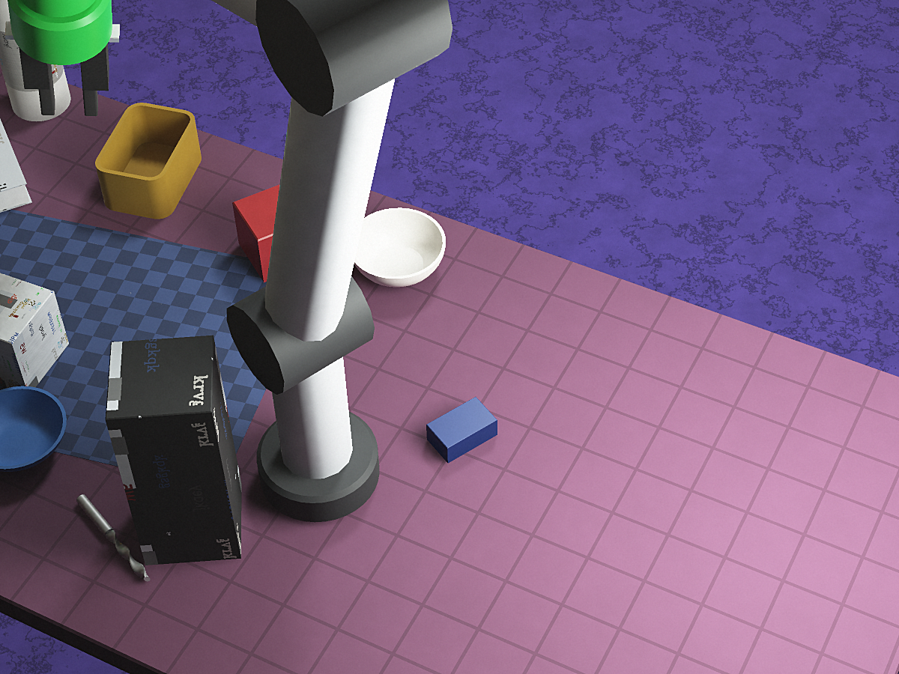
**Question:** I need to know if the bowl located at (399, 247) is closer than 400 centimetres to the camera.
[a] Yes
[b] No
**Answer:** [a]

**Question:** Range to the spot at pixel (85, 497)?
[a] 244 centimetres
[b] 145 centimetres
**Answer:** [b]

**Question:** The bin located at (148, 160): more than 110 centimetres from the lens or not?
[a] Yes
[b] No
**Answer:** [a]

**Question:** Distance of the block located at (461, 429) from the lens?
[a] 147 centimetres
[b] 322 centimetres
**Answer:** [a]

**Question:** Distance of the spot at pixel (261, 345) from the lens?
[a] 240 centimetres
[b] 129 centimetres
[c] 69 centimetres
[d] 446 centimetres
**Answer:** [b]

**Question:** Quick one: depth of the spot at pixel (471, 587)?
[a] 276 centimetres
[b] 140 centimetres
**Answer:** [b]

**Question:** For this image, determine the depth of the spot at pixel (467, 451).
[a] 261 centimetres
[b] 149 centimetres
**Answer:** [b]

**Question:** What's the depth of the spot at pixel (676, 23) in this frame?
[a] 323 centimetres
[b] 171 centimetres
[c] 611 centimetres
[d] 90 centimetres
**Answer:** [a]

